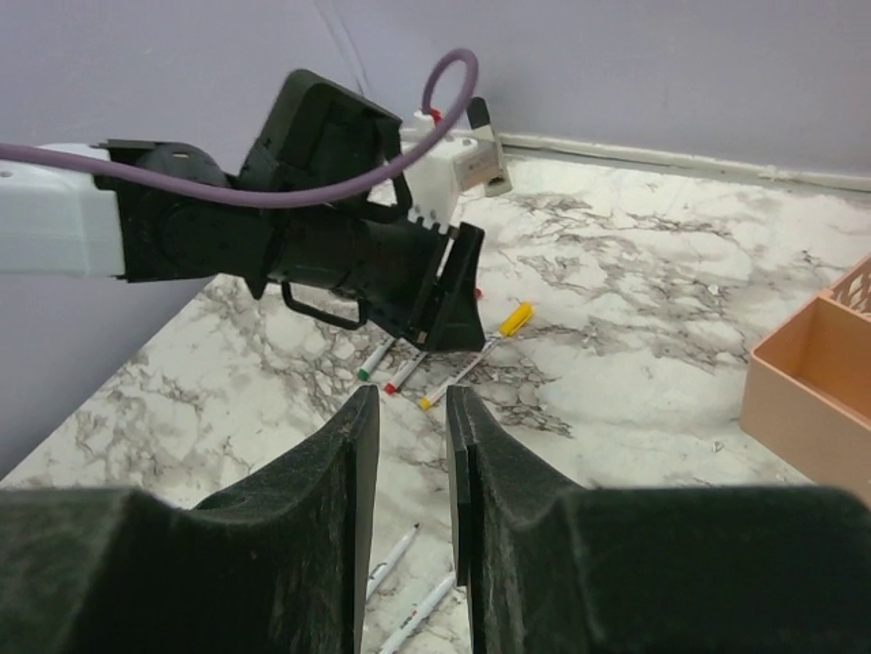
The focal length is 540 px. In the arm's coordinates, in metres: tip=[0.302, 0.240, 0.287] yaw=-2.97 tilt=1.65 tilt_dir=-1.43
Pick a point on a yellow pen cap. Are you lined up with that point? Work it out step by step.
Yellow pen cap: pixel (521, 316)
Where the gripper would land if lowered straight down: (560, 642)
Error right in the picture ≈ 0.014 m, after correcting for the viewing angle (in raw pixels, the point is left of the landing spot)
Error up in the picture ≈ 0.269 m
Picture right, in the arm's axes = (cos(yaw), sin(yaw)) = (cos(-2.97), sin(-2.97)) = (-0.985, -0.171)
Picture up, in the arm's axes = (-sin(yaw), cos(yaw)) = (0.171, -0.985)
Move = error right × picture right + error up × picture up = 0.014 × (-0.985, -0.171) + 0.269 × (0.171, -0.985) = (0.032, -0.267) m
Target = tip + move = (0.302, 0.240) + (0.032, -0.267) = (0.334, -0.027) m
Length of the move = √(0.032² + (-0.267)²) = 0.269 m
Lined up (within 0.02 m)? 0.269 ≥ 0.02, so no
